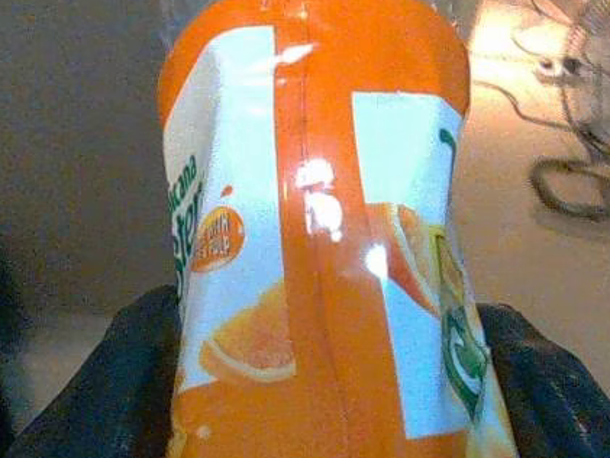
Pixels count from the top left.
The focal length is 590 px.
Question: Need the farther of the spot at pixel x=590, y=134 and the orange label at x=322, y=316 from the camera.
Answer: The spot at pixel x=590, y=134.

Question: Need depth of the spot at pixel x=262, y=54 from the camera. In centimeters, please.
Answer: 7.8cm.

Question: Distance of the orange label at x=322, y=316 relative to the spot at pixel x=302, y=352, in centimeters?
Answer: 0.5cm.

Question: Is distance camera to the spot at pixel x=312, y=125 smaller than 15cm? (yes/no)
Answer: Yes.

